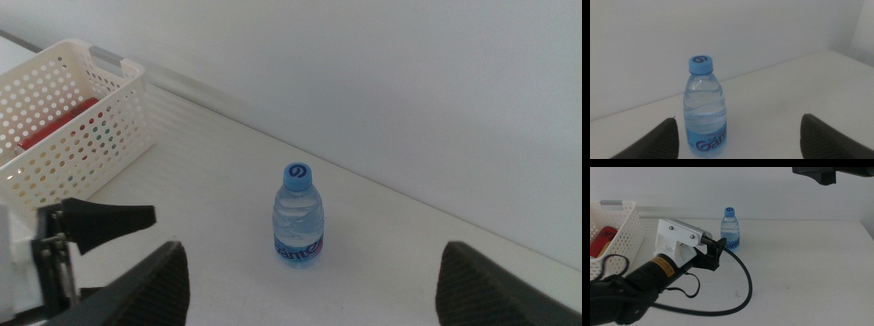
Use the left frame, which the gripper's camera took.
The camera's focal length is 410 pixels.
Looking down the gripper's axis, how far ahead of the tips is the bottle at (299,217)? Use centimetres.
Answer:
Approximately 31.4 cm
